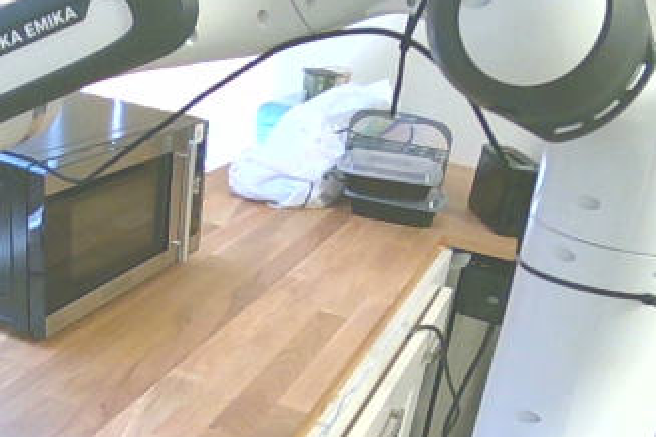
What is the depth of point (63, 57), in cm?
47.4
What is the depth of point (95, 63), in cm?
47.3
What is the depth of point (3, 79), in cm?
48.4
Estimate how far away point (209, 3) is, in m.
0.468
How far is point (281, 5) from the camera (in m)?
0.475
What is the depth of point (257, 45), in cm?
50.2
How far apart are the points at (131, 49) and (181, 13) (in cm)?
3.6
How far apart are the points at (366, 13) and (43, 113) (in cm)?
25.8
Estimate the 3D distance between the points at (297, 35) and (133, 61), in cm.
10.7
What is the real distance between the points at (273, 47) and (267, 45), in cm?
0.8
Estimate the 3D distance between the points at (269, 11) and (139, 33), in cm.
8.0
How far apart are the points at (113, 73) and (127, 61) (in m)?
0.014
